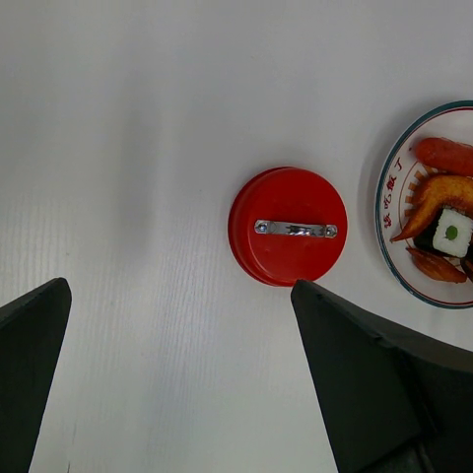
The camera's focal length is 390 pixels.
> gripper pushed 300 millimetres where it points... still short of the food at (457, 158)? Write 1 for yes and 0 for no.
0
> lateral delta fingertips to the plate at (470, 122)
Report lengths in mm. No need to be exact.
Right 272 millimetres
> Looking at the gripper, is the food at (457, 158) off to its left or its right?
Right
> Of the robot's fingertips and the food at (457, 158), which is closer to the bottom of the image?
The robot's fingertips
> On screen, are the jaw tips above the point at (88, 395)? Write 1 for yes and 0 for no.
1
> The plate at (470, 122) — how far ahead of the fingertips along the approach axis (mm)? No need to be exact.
243 millimetres
